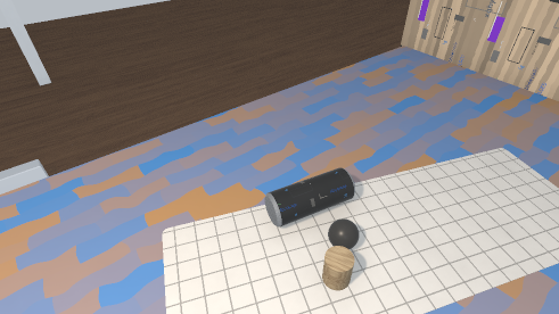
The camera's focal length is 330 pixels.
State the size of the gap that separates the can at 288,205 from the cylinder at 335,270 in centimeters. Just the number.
7.6
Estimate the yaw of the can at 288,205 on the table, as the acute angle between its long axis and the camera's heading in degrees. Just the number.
65
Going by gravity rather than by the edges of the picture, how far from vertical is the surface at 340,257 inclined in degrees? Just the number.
90
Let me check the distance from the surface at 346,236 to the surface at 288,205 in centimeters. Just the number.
9.0
